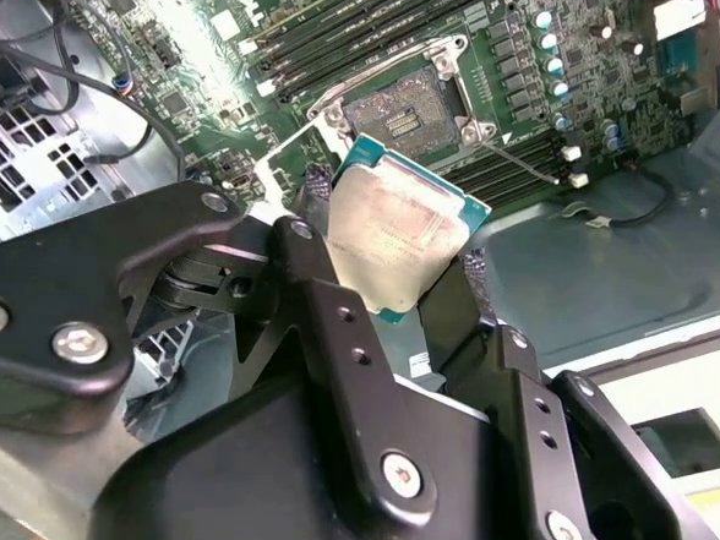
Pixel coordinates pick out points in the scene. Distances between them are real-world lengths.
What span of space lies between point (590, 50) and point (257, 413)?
11.68 inches

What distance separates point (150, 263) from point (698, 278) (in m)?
0.25

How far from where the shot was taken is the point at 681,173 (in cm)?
28.7

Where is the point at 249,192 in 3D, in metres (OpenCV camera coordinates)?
(-0.076, -0.053, 0.330)

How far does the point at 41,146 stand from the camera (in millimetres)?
296

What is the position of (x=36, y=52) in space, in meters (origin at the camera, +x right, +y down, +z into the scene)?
(-0.187, -0.126, 0.274)

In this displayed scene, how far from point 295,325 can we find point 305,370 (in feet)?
0.04

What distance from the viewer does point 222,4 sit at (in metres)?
0.27

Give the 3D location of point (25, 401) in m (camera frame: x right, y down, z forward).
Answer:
(-0.039, 0.015, 0.055)

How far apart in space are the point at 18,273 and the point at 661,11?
296 mm

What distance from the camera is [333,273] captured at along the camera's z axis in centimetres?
10.1

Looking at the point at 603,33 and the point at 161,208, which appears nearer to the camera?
the point at 161,208

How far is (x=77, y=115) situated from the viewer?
0.32m

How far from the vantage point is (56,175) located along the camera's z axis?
299 mm

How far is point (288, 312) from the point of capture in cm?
9.1

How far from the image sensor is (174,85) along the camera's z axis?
0.956ft

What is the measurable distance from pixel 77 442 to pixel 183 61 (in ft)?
0.90

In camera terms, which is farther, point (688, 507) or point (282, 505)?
point (688, 507)

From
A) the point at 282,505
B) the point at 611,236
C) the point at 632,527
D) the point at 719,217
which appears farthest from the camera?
the point at 611,236

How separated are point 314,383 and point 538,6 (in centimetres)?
27.2

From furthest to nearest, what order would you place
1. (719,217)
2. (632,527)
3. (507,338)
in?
1. (719,217)
2. (507,338)
3. (632,527)

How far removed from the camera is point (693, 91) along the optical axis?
27.0 cm

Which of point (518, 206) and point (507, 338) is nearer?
point (507, 338)
